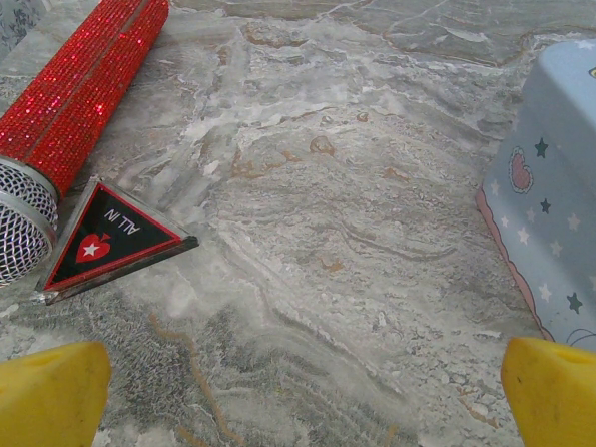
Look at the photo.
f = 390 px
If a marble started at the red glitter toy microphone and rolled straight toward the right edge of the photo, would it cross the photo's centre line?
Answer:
yes
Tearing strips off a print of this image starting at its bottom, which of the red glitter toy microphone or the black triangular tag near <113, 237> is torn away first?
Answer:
the black triangular tag
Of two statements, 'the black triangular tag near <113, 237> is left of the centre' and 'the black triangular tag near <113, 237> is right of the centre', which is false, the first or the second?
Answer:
the second
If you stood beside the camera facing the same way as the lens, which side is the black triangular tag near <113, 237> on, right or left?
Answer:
left
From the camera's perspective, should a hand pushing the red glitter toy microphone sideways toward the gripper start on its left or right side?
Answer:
left
